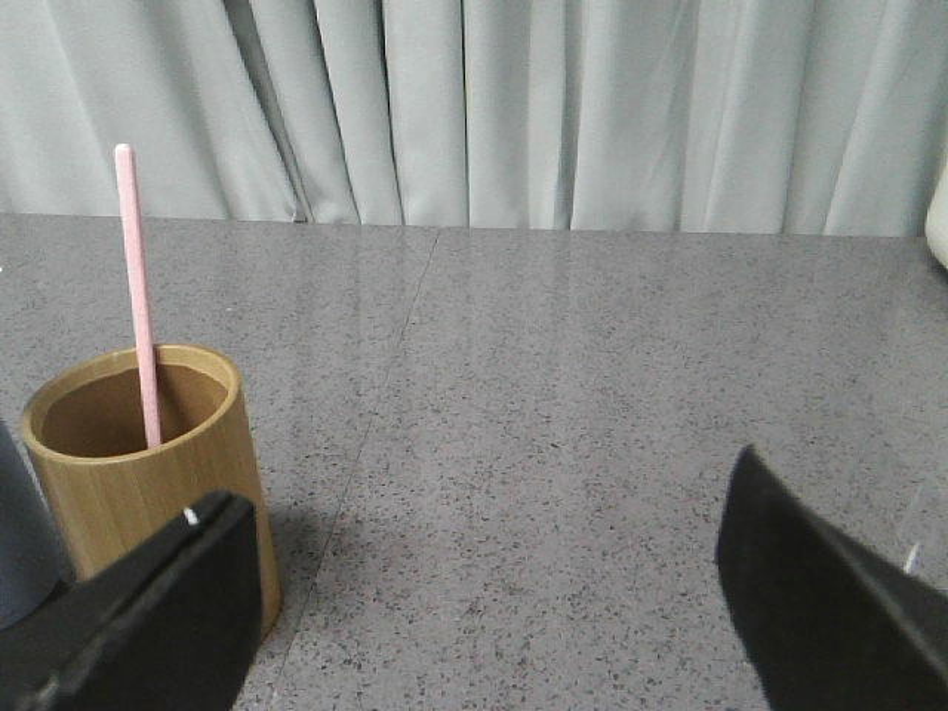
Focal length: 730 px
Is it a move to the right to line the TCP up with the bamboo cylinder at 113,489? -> Nope.
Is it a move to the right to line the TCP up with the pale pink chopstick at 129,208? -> Nope.
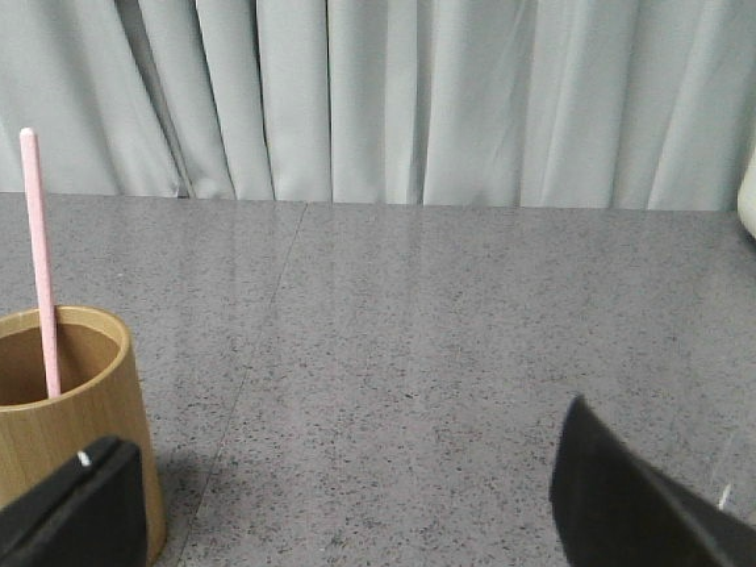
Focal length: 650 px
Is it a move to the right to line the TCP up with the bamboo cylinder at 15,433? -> Nope.
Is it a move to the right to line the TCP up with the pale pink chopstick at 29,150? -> Nope.
